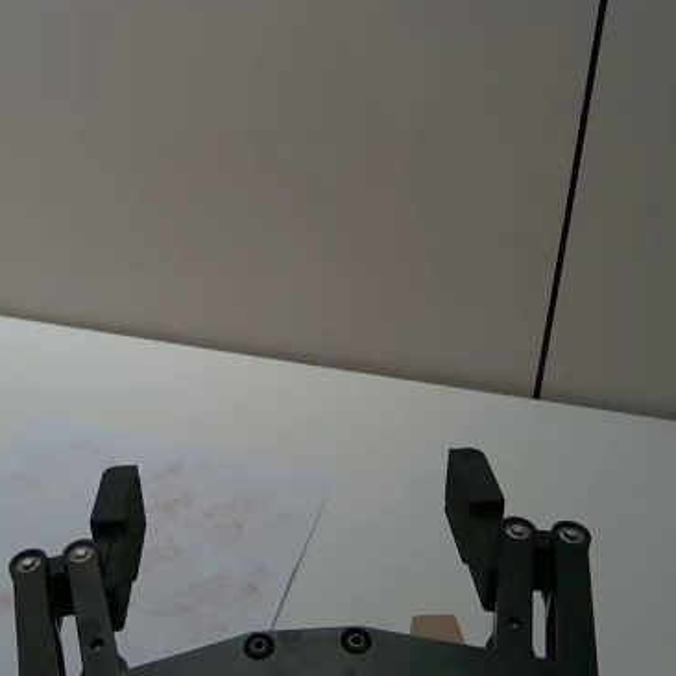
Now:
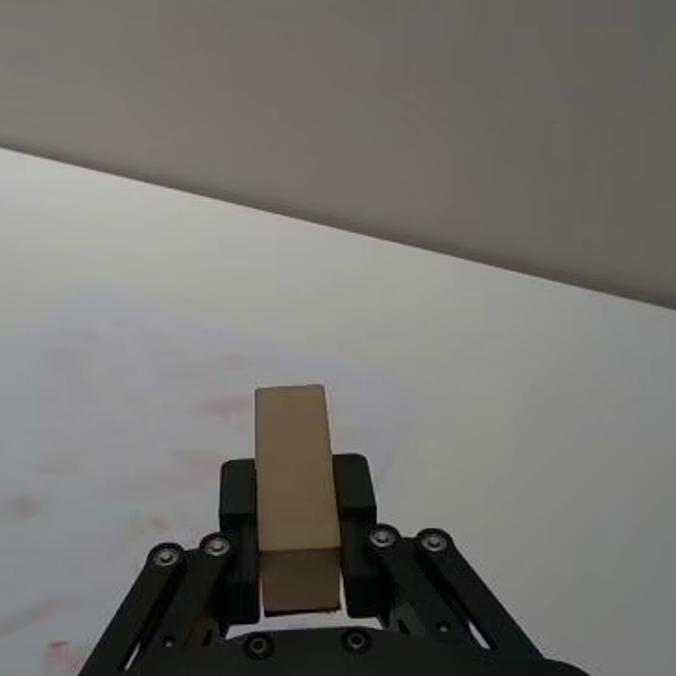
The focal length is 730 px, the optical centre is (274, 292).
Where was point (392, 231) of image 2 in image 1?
[294, 354]
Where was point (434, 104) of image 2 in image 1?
[319, 249]
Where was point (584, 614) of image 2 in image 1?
[468, 630]
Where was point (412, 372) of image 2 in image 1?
[321, 464]
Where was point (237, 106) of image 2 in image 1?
[157, 259]
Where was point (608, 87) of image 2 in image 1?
[446, 230]
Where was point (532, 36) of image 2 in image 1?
[386, 195]
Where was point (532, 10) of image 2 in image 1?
[384, 177]
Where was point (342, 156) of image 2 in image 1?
[248, 294]
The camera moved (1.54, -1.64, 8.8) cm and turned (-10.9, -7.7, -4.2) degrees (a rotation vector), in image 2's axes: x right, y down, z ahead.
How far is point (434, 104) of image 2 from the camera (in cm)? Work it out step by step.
In image 1: (319, 249)
Lens distortion: small
With the camera's turn undone = (319, 249) rotated by (10.9, 7.7, 4.2) degrees = (430, 111)
Disparity in y = 111 - 104 = 7 px, too small to triangulate
Depth ~ 42.6 cm
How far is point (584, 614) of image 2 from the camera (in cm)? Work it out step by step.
In image 1: (468, 630)
Lens distortion: small
With the camera's turn undone = (468, 630) rotated by (10.9, 7.7, 4.2) degrees = (540, 500)
Disparity in y = 500 - 614 = -114 px
Pixels from centre = 500 - 292 = 208 px
Depth = (focal length * move down - pixels from centre * move ahead) / disparity = (730 * (-1.64) - 208 * 8.8) / (-114) = (-1197.2 - 1830.4) / (-114) = -3027.6 / (-114) = 26.6 cm
